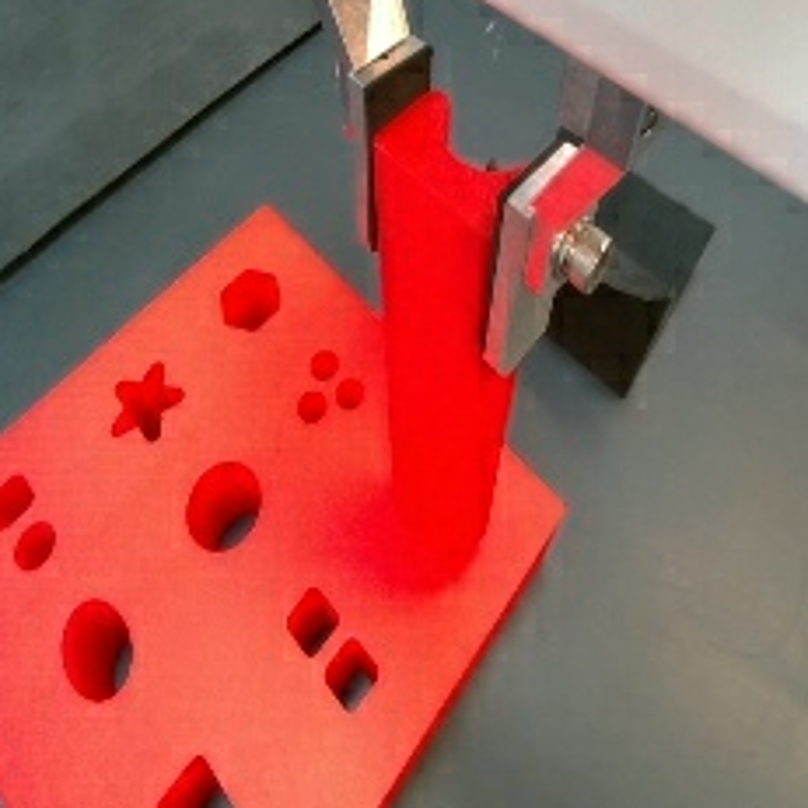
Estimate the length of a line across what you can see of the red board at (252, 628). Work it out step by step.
Physical size ≈ 22.5 cm
Opposite edges: (37, 410), (400, 779)
Apparent size = √((400 - 37)² + (779 - 410)²) = 518 px
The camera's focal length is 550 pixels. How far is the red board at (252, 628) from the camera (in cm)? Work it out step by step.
Distance from the camera = focal length · physical size / apparent size = 550 · 22.5 / 518 = 23.9 cm
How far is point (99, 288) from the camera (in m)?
0.377
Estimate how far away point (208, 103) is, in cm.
45.1
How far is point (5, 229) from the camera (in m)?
0.374
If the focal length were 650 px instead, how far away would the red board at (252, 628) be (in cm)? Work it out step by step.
Distance from the camera = focal length · physical size / apparent size = 650 · 22.5 / 518 = 28.2 cm
